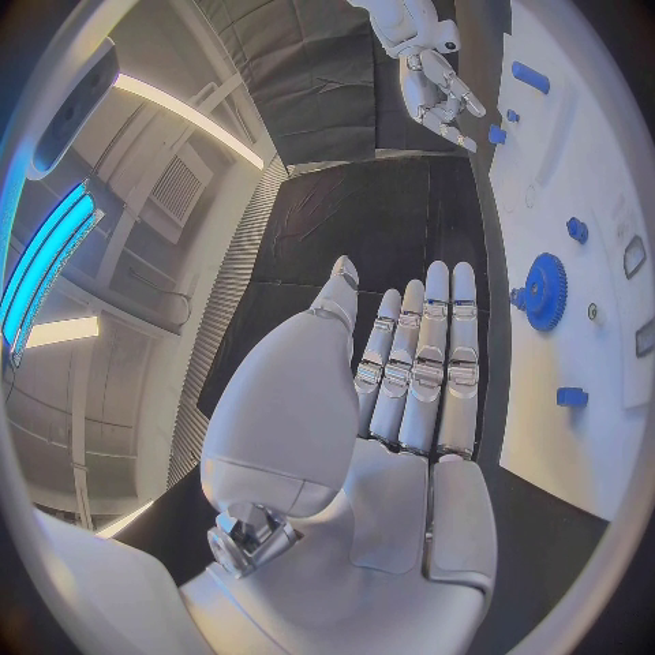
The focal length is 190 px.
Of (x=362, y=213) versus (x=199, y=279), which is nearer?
(x=362, y=213)

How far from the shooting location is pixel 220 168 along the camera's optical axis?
1.77 meters

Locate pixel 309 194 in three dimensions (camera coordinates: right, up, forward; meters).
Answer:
(-0.153, 0.757, 1.167)

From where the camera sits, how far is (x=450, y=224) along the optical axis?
70.4 cm

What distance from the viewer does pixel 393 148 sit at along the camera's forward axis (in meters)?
1.05

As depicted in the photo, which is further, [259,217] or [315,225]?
[259,217]

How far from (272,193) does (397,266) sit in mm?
1391

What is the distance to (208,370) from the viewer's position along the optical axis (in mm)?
1158

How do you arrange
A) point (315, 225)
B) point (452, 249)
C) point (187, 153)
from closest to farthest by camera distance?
point (452, 249) → point (315, 225) → point (187, 153)

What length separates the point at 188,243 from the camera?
1536mm

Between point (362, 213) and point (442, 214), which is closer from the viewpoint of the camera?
point (442, 214)

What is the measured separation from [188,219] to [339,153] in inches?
65.20

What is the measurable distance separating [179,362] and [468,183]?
2318 mm

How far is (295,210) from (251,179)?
1220 millimetres

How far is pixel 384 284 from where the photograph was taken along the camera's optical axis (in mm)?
770

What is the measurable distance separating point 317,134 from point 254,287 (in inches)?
39.01

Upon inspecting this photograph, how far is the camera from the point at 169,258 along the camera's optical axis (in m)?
1.43

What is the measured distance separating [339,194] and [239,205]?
131.4cm

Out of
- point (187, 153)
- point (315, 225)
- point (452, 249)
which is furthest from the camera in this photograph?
point (187, 153)

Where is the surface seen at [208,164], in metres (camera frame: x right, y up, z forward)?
(-1.483, 1.598, 1.623)

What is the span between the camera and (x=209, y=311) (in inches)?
53.51

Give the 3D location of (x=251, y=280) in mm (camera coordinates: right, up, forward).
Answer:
(-530, 264, 1163)

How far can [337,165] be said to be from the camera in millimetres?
1158
